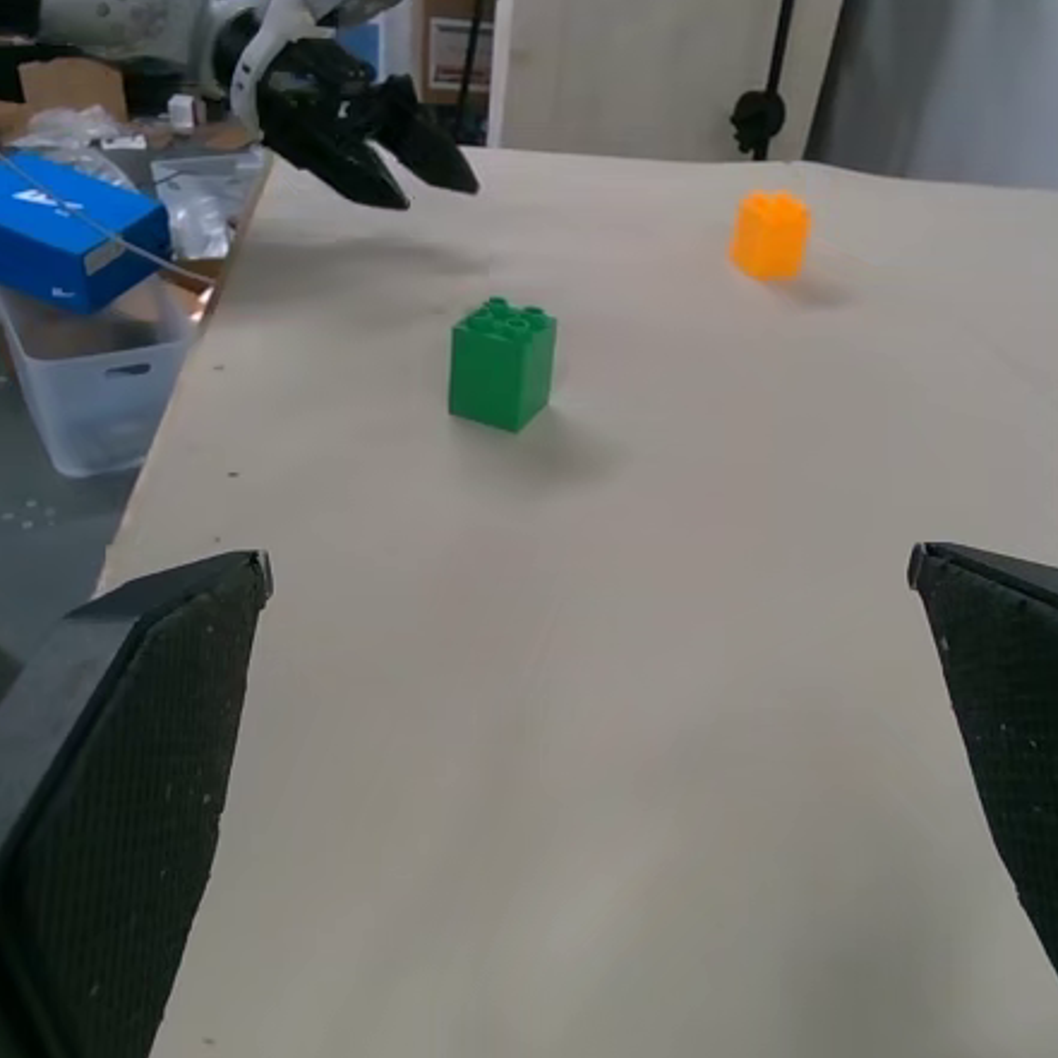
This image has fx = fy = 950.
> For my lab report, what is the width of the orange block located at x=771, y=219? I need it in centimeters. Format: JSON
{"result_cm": 3.8}
